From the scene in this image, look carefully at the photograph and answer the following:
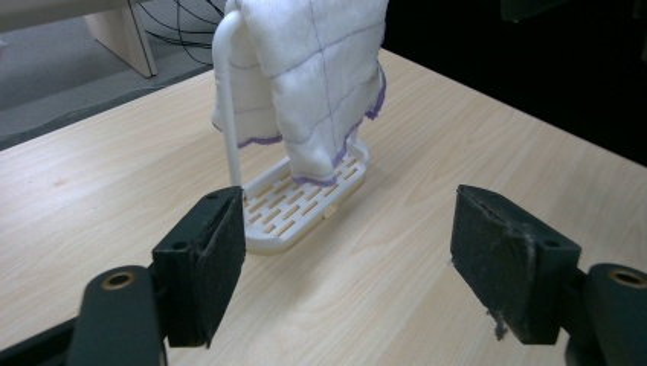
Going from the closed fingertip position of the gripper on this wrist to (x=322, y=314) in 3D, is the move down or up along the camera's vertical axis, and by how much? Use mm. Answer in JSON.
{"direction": "down", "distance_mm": 94}

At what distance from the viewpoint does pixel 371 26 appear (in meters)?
0.23

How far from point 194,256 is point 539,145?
1.548ft

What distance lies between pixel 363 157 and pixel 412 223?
8.3 centimetres

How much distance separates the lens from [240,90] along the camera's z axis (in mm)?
207

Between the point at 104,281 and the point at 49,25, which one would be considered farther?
the point at 49,25

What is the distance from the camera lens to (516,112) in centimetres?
47.0

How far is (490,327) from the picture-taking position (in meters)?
0.26

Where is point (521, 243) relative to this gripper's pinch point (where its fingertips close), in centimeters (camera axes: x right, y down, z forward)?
(3.3, 0.5, -4.3)

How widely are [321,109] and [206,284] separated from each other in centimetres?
15.6

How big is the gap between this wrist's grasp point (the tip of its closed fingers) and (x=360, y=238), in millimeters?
198

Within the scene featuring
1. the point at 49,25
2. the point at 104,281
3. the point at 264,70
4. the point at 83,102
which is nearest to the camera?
the point at 104,281

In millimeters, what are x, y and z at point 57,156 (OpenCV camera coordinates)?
(-276, -28, 340)

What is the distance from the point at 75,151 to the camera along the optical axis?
13.63 inches

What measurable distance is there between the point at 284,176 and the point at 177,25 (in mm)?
1925

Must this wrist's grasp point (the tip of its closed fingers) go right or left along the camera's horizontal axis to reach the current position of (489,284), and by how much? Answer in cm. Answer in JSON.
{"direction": "right", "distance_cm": 3.2}

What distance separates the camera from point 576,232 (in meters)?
0.33

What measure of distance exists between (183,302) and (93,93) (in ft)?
5.65

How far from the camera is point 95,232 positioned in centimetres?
28.4

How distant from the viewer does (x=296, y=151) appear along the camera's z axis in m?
0.20

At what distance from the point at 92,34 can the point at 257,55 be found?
6.915 feet

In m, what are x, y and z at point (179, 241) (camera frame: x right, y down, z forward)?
(-0.030, 0.012, 0.069)

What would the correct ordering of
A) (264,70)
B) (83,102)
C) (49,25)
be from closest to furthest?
1. (264,70)
2. (83,102)
3. (49,25)

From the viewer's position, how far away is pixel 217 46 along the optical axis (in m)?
0.16

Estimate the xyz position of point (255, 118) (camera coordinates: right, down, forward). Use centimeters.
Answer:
(-4.8, -4.6, 23.2)

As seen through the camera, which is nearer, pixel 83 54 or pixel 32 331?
pixel 32 331

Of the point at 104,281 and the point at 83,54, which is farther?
the point at 83,54
